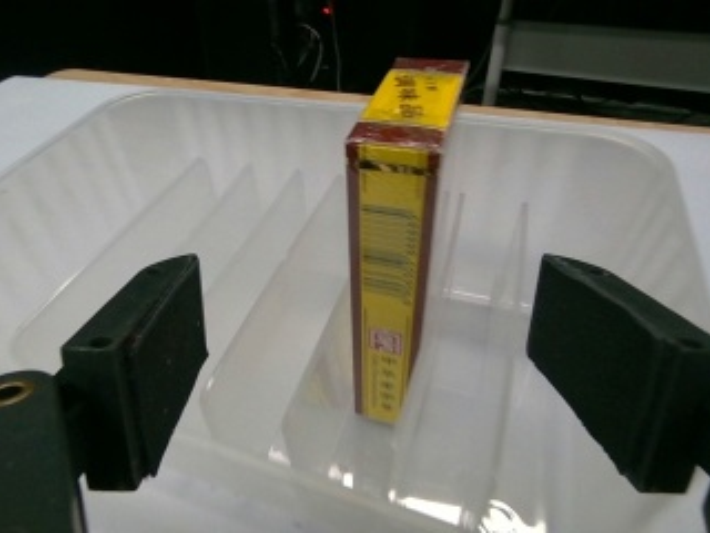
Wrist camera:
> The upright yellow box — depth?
13.4 cm
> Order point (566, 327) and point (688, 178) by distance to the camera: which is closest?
point (566, 327)
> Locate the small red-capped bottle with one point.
no small red-capped bottle in this image
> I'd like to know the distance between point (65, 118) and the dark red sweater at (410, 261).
not in frame
